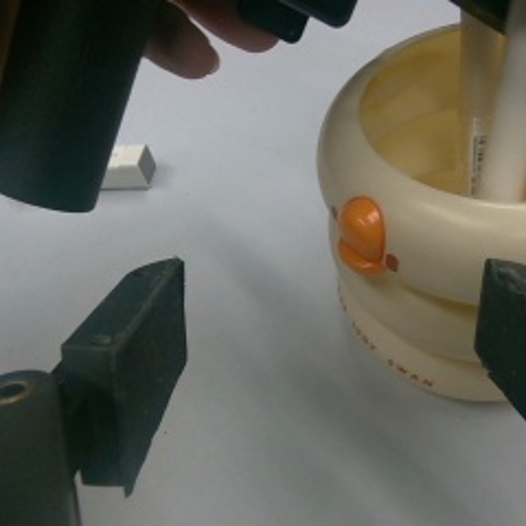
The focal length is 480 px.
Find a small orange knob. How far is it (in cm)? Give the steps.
Location: (362, 229)
Edge pixels: (361, 198), (361, 272)
Size in pixels = 272 - 198 = 74 px
Physical size ≈ 2.0 cm
Distance from the camera = focal length × physical size / size in pixels = 480 × 2.0 / 74 = 13.0 cm
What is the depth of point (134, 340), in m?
0.071
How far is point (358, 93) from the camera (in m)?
0.142
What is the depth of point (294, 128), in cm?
29.2
